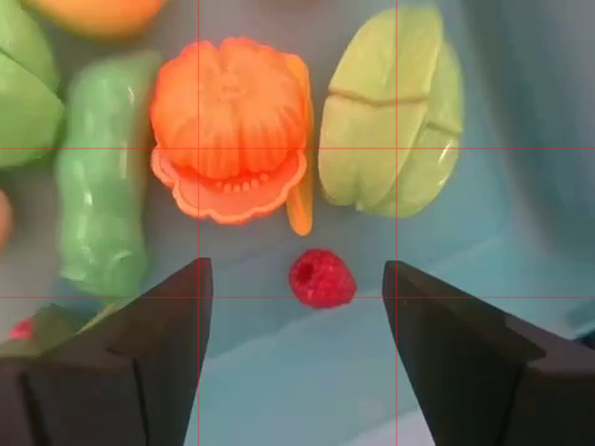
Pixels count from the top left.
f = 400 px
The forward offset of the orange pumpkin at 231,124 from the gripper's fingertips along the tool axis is 3 centimetres.
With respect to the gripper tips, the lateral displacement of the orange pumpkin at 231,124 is 2 centimetres left.
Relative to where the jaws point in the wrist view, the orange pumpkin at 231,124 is 4 centimetres up.
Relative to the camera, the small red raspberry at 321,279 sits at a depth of 16 centimetres.
